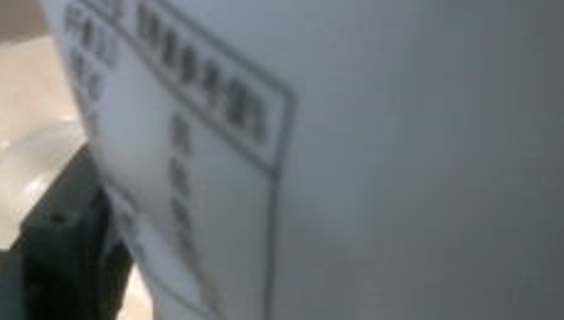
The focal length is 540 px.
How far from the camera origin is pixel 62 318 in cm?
7.0

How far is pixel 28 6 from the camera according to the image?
96mm

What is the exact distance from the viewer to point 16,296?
62mm

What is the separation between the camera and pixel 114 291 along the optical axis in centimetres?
7.8

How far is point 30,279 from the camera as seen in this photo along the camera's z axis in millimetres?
70

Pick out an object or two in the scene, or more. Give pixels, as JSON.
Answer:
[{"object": "pouch", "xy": [456, 109]}]

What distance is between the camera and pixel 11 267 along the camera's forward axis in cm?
6.7

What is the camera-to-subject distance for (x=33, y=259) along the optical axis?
70 mm
